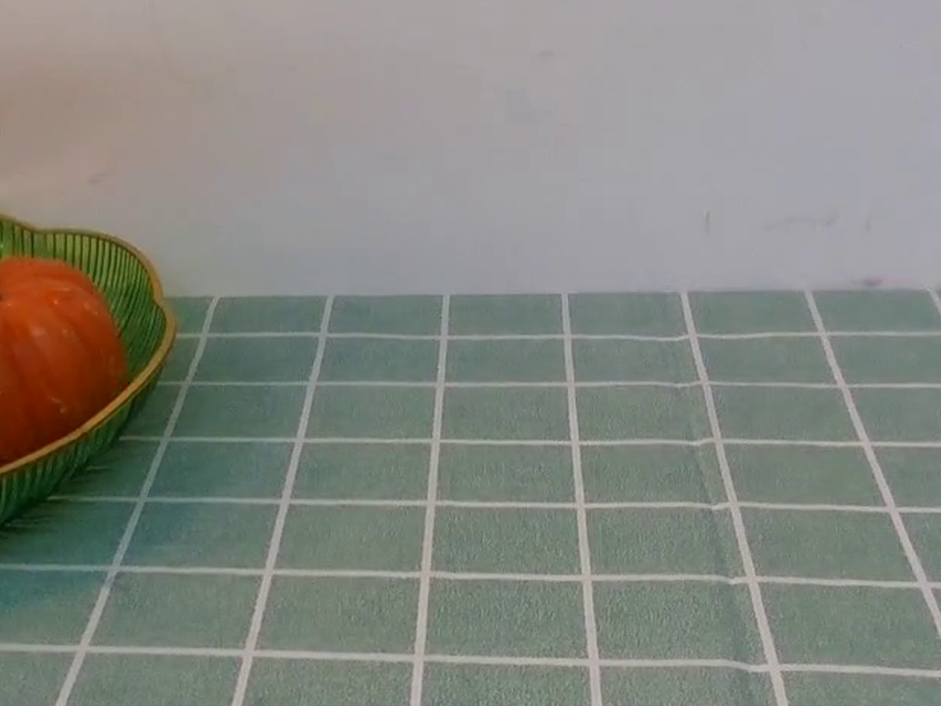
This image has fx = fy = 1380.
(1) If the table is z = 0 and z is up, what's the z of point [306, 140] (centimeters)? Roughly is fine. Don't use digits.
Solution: Seven centimetres
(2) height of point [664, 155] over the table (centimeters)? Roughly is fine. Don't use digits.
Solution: Six centimetres
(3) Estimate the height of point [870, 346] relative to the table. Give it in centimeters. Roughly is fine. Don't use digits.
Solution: Zero centimetres
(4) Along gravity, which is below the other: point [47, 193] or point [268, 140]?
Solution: Point [47, 193]
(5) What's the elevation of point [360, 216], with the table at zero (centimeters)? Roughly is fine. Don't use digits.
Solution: Three centimetres
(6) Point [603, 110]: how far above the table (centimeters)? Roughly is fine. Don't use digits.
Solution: Eight centimetres
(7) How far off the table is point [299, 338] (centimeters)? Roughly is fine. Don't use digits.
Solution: Zero centimetres
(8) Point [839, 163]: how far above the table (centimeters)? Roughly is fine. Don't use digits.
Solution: Six centimetres
